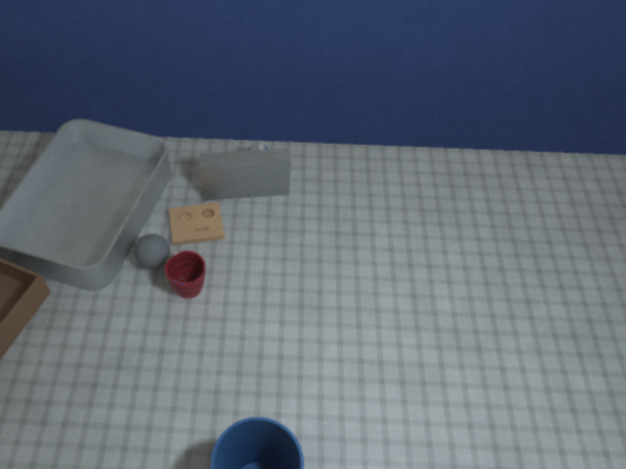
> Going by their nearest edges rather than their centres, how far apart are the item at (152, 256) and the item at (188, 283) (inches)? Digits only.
0.6
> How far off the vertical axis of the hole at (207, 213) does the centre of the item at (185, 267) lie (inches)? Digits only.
4.6
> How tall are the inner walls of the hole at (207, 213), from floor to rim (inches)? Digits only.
0.3
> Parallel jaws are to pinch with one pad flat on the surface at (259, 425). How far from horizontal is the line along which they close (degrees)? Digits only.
9
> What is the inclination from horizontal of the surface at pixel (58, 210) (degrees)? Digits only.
0
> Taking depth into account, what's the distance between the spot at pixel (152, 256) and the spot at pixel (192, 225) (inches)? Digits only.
3.4
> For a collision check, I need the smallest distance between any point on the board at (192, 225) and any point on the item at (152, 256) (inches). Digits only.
0.5
